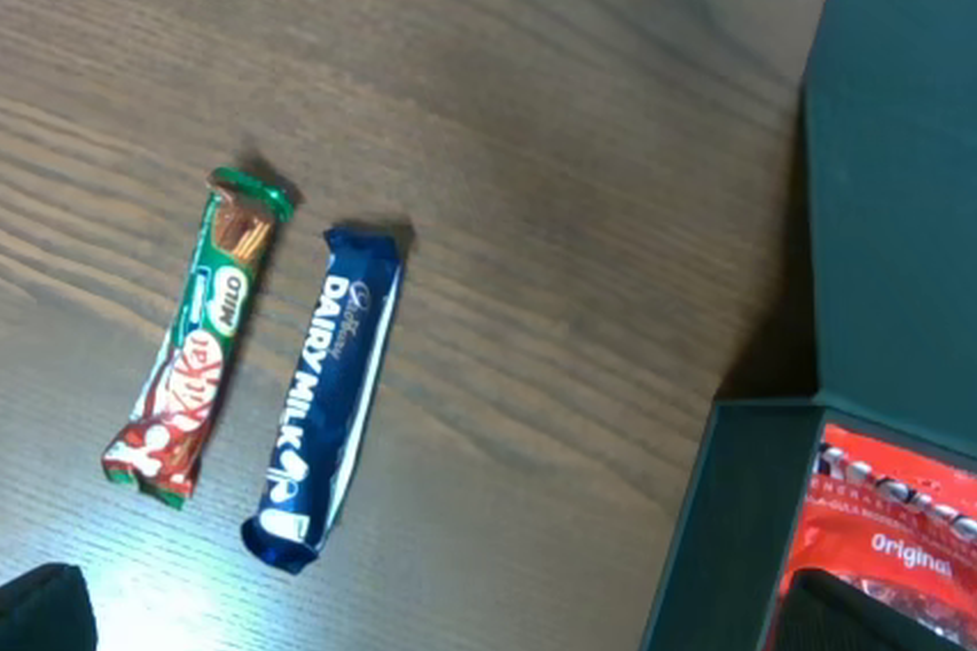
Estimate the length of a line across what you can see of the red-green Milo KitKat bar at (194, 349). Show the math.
Physical size ≈ 13.7 cm
Endpoints: (142, 488), (260, 179)
Size in pixels = sqrt((260 - 142)^2 + (488 - 179)^2) = 331 px
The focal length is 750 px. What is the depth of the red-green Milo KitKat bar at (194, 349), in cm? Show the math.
Depth = focal length * physical size / size in pixels = 750 * 13.7 / 331 = 31.0 cm
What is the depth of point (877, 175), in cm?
33.2
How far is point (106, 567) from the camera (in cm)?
31.7
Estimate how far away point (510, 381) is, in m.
0.337
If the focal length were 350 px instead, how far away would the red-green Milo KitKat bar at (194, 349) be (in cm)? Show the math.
Depth = focal length * physical size / size in pixels = 350 * 13.7 / 331 = 14.5 cm
